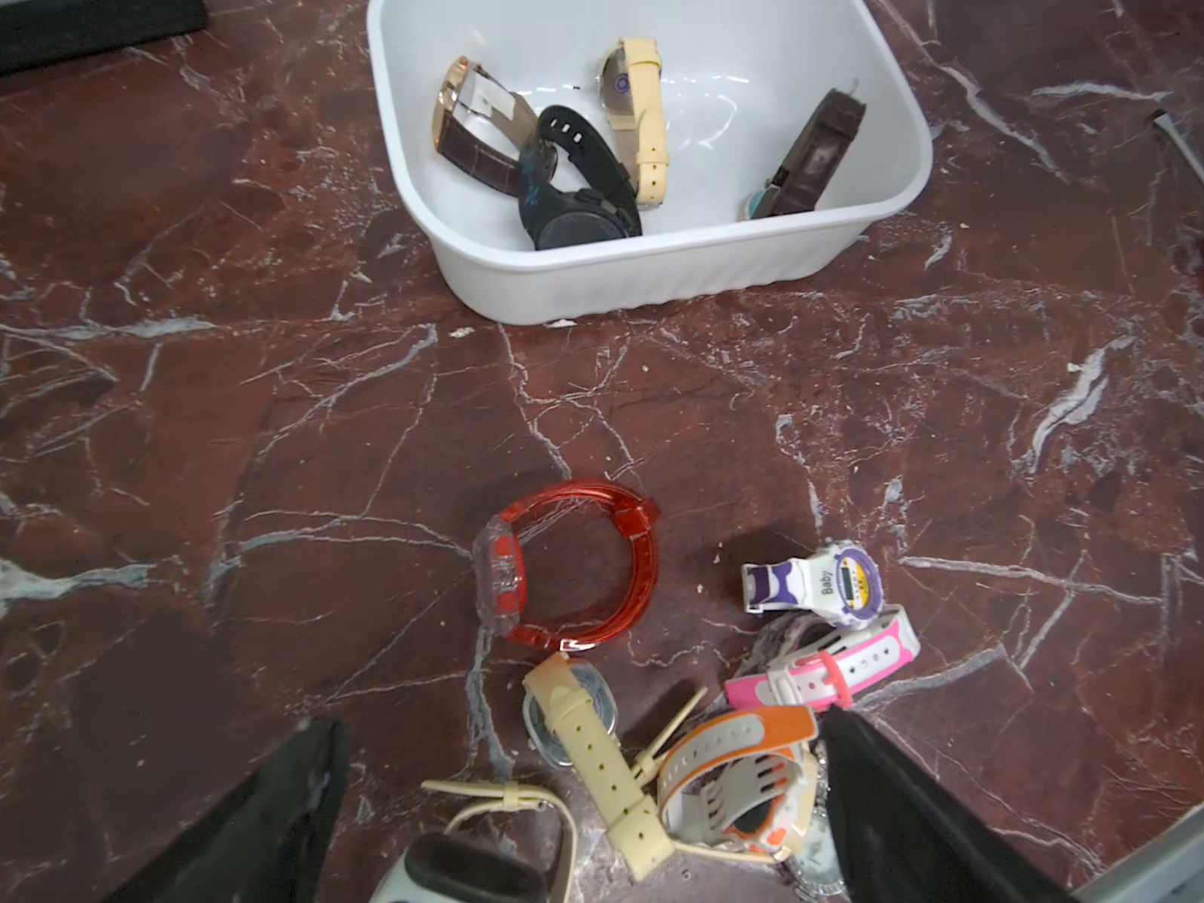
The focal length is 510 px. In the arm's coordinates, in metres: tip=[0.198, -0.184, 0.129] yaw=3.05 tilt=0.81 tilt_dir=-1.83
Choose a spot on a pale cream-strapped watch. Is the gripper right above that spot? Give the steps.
Pale cream-strapped watch: at (582, 719)
Going straight down, the gripper lands at: (535, 684)
Gap right in the picture ≈ 0.016 m
Gap up in the picture ≈ -0.010 m
Picture right, in the arm's axes = (cos(yaw), sin(yaw)) = (cos(3.05), sin(3.05)) = (-0.996, 0.091)
Picture up, in the arm's axes = (-sin(yaw), cos(yaw)) = (-0.091, -0.996)
Move = gap right × picture right + gap up × picture up = 0.016 × (-0.996, 0.091) + (-0.010) × (-0.091, -0.996) = (-0.015, 0.011) m
Target = tip + move = (0.198, -0.184) + (-0.015, 0.011) = (0.183, -0.173) m
Distance to move = √((-0.015)² + 0.011²) = 0.019 m
Lined up (within 0.02 m)? 0.019 < 0.02, so yes
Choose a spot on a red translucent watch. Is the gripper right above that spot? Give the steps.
Red translucent watch: at (573, 571)
Going straight down, the gripper lands at: (535, 684)
Gap right in the picture ≈ 0.017 m
Gap up in the picture ≈ 0.042 m
Picture right, in the arm's axes = (cos(yaw), sin(yaw)) = (cos(3.05), sin(3.05)) = (-0.996, 0.091)
Picture up, in the arm's axes = (-sin(yaw), cos(yaw)) = (-0.091, -0.996)
Move = gap right × picture right + gap up × picture up = 0.017 × (-0.996, 0.091) + 0.042 × (-0.091, -0.996) = (-0.021, -0.040) m
Target = tip + move = (0.198, -0.184) + (-0.021, -0.040) = (0.177, -0.224) m
Distance to move = √((-0.021)² + (-0.040)²) = 0.045 m
Lined up (within 0.02 m)? 0.045 ≥ 0.02, so no
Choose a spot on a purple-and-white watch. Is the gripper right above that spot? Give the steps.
Purple-and-white watch: at (832, 582)
Going straight down, the gripper lands at: (535, 684)
Gap right in the picture ≈ 0.114 m
Gap up in the picture ≈ 0.035 m
Picture right, in the arm's axes = (cos(yaw), sin(yaw)) = (cos(3.05), sin(3.05)) = (-0.996, 0.091)
Picture up, in the arm's axes = (-sin(yaw), cos(yaw)) = (-0.091, -0.996)
Move = gap right × picture right + gap up × picture up = 0.114 × (-0.996, 0.091) + 0.035 × (-0.091, -0.996) = (-0.117, -0.024) m
Target = tip + move = (0.198, -0.184) + (-0.117, -0.024) = (0.081, -0.208) m
Distance to move = √((-0.117)² + (-0.024)²) = 0.119 m
Lined up (within 0.02 m)? 0.119 ≥ 0.02, so no
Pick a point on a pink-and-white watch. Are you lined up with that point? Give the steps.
Pink-and-white watch: at (832, 664)
Going straight down, the gripper lands at: (535, 684)
Gap right in the picture ≈ 0.109 m
Gap up in the picture ≈ 0.007 m
Picture right, in the arm's axes = (cos(yaw), sin(yaw)) = (cos(3.05), sin(3.05)) = (-0.996, 0.091)
Picture up, in the arm's axes = (-sin(yaw), cos(yaw)) = (-0.091, -0.996)
Move = gap right × picture right + gap up × picture up = 0.109 × (-0.996, 0.091) + 0.007 × (-0.091, -0.996) = (-0.109, 0.003) m
Target = tip + move = (0.198, -0.184) + (-0.109, 0.003) = (0.089, -0.181) m
Distance to move = √((-0.109)² + 0.003²) = 0.109 m
Lined up (within 0.02 m)? 0.109 ≥ 0.02, so no
